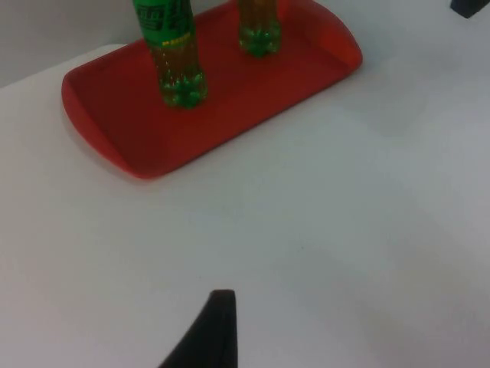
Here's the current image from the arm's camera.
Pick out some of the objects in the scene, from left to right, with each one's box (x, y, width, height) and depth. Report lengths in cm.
1. red plastic tray: [62, 0, 300, 179], 63.4 cm
2. green plastic bottle: [133, 0, 74, 108], 51.4 cm
3. green plastic bottle: [239, 0, 43, 57], 64.4 cm

